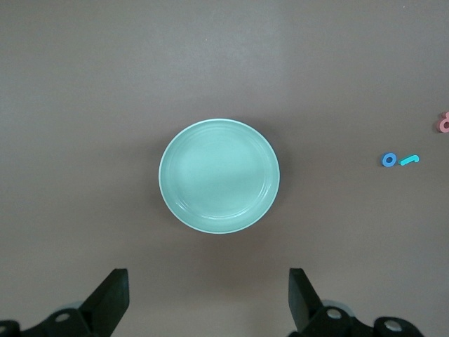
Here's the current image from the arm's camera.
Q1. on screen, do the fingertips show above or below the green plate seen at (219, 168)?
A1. below

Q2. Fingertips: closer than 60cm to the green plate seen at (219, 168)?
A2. yes

